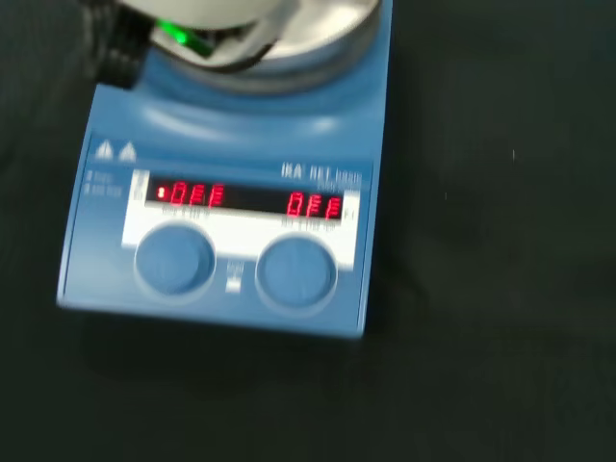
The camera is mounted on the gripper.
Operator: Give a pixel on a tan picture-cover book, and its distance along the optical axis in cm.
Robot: I don't see the tan picture-cover book anywhere in the frame.
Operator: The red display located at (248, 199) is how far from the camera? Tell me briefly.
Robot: Maybe 30.4 centimeters.
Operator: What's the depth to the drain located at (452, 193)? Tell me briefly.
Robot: This image doesn't seem to have a drain in it.
